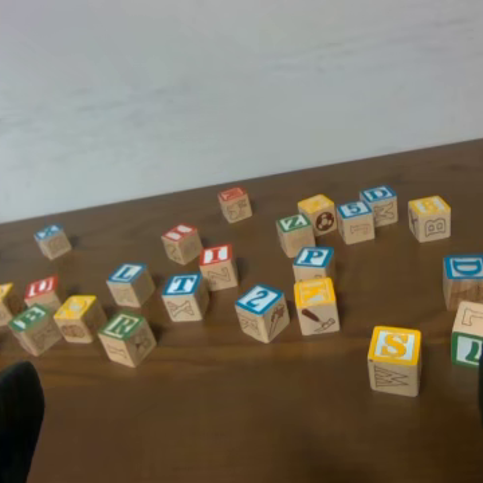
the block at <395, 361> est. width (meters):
0.031
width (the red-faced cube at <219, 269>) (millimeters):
31
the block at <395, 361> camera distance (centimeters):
26.6
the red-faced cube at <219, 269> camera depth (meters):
0.404
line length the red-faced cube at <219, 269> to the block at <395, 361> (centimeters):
18.8
